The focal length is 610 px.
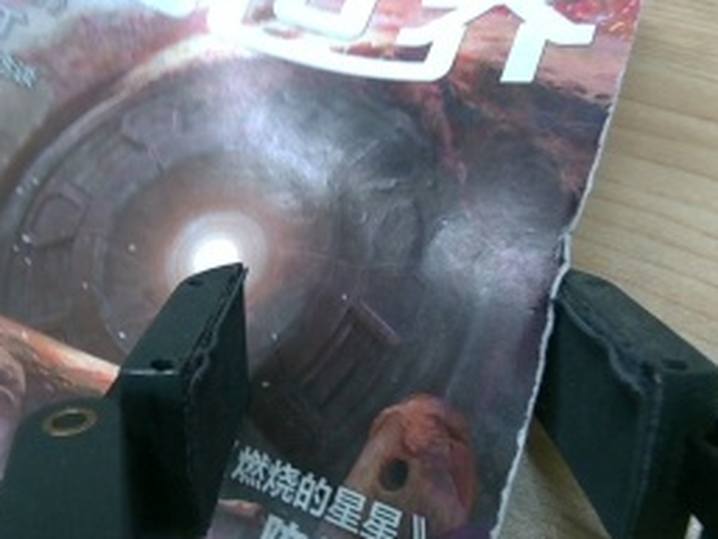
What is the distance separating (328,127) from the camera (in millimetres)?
111

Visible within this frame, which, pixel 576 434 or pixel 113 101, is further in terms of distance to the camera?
pixel 113 101

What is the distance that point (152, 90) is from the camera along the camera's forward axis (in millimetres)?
125

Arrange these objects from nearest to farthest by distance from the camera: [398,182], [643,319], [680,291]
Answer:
[643,319] < [398,182] < [680,291]

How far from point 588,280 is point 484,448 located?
0.028 meters

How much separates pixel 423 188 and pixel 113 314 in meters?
0.059

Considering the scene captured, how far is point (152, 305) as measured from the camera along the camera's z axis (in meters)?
0.107

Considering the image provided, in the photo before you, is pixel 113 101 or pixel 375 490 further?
pixel 113 101

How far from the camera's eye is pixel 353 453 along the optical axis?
0.088 meters

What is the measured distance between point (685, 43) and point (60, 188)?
14.6cm

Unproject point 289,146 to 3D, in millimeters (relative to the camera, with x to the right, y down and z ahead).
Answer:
(-13, -23, 113)

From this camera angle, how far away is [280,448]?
90 millimetres

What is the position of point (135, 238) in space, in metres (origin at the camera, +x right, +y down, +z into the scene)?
(-0.042, -0.006, 0.113)

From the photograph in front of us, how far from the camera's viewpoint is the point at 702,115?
0.138m

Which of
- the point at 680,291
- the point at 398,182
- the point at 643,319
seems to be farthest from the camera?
the point at 680,291

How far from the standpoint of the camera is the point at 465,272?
0.092 m

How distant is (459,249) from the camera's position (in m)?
0.093

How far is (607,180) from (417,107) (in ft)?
0.185

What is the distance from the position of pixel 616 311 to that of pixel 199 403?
0.054 m

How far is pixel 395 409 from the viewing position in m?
0.089

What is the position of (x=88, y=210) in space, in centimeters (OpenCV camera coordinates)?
(-5.3, -1.1, 11.6)

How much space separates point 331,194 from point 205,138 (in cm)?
3.2

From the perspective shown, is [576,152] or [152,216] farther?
[152,216]
